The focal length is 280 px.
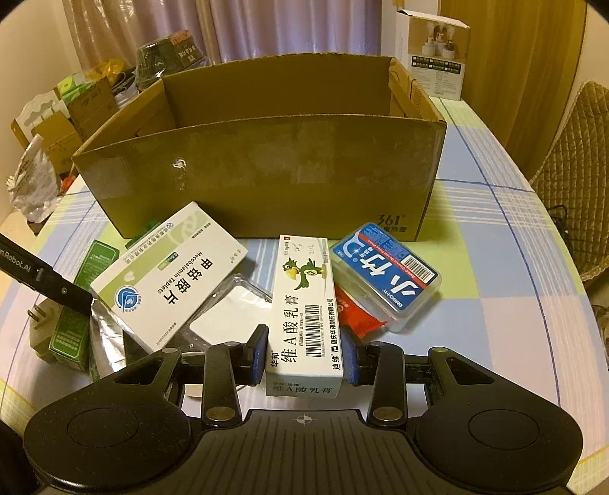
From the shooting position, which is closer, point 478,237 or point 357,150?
point 357,150

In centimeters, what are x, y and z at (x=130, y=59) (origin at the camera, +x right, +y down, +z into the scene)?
(-97.3, -111.1, 104.9)

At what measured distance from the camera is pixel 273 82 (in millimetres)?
322

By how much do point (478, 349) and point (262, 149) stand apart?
22.7 centimetres

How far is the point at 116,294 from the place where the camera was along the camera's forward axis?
169 millimetres

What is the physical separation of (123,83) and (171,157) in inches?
56.38

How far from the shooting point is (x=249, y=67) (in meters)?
0.305

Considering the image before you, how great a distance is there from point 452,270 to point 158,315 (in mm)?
245

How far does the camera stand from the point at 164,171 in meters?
0.207

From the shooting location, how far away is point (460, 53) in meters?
0.378

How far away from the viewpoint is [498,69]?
479 mm

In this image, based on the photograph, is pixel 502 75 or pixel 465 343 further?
pixel 502 75

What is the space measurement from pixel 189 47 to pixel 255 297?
619mm

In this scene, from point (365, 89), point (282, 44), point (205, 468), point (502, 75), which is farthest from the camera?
point (282, 44)

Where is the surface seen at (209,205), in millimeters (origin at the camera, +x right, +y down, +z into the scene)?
(-84, -47, 237)

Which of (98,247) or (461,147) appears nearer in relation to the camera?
(98,247)

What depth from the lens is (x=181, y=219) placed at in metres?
0.215

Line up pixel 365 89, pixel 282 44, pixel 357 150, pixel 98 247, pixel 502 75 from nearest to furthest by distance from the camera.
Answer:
pixel 357 150 < pixel 98 247 < pixel 365 89 < pixel 502 75 < pixel 282 44

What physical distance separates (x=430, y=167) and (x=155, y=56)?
57.1 cm

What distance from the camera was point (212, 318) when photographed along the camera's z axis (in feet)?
0.610

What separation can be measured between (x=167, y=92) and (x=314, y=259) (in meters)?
0.356

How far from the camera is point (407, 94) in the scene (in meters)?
0.228

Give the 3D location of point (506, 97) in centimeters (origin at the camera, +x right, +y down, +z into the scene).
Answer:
(56.7, -45.1, 53.8)
